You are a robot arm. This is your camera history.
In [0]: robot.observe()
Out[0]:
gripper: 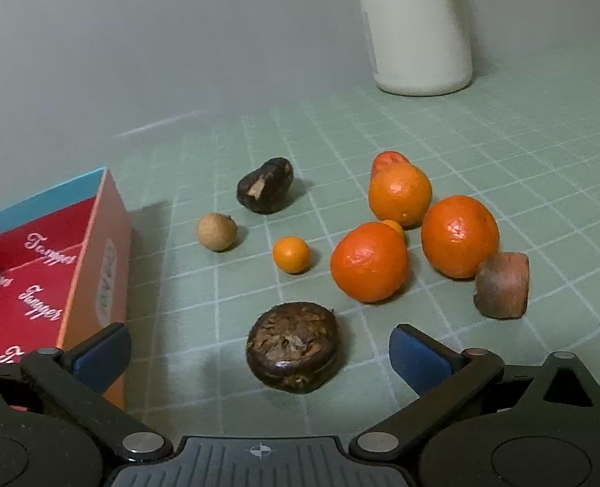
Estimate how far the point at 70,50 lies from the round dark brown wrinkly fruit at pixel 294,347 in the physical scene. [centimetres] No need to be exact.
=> 52 cm.
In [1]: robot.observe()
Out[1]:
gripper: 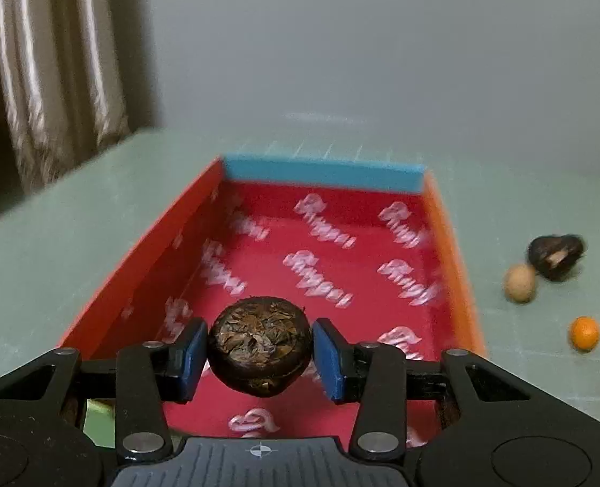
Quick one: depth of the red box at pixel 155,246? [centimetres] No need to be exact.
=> 23 cm.
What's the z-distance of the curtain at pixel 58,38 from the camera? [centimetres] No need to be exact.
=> 49 cm.
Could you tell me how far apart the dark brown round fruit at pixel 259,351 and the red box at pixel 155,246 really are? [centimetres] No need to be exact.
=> 13 cm.
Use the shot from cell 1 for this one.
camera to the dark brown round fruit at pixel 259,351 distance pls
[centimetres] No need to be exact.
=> 12 cm.
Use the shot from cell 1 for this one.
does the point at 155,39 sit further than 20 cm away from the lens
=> Yep.
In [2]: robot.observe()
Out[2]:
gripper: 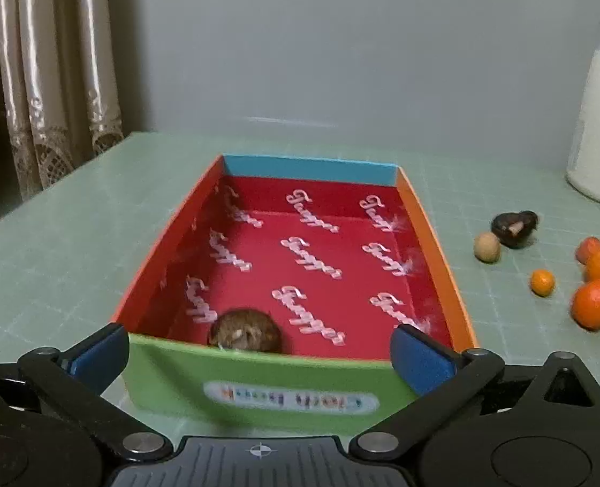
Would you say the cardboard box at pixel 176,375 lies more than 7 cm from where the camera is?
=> Yep.
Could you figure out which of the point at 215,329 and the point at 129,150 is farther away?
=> The point at 129,150.
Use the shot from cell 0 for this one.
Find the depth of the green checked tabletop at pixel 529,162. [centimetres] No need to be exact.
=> 28 cm.
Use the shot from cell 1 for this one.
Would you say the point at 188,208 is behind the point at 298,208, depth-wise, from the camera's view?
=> Nope.
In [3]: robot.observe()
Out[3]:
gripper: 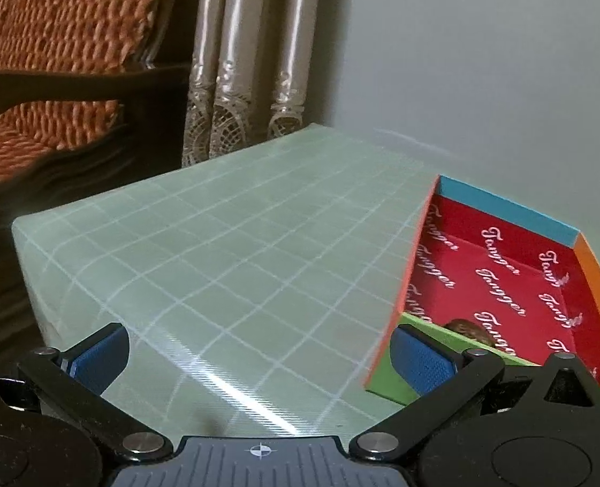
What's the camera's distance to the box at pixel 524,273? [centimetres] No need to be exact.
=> 35 cm.
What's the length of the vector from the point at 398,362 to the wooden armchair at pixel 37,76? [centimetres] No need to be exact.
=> 58 cm.
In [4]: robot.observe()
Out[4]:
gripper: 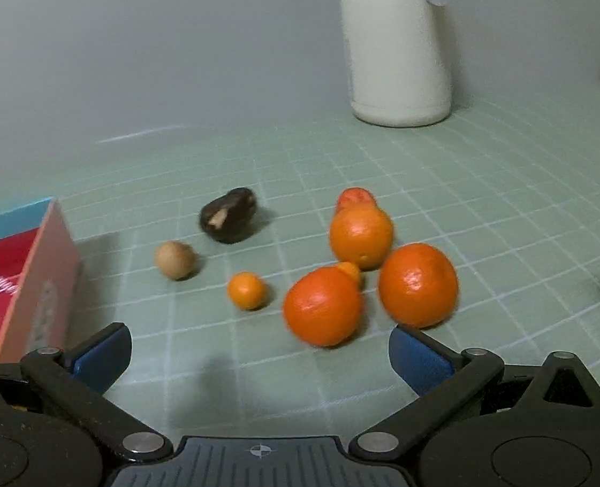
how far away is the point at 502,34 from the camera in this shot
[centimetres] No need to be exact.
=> 51 cm.
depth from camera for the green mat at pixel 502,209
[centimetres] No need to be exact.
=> 28 cm.
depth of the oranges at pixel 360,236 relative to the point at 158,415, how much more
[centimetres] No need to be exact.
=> 6 cm.
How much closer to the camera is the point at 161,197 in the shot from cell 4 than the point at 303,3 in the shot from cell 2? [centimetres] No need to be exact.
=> 17 cm.
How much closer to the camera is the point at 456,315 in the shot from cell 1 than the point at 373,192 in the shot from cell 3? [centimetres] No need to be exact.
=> 28 cm.
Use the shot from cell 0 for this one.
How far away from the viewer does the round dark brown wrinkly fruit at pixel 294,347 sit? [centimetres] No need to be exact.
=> 16 cm.
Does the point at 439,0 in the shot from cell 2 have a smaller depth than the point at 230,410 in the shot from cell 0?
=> Nope.
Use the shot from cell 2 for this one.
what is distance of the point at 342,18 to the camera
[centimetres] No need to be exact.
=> 54 cm.
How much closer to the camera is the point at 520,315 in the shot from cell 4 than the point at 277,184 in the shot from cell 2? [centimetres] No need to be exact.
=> 18 cm.
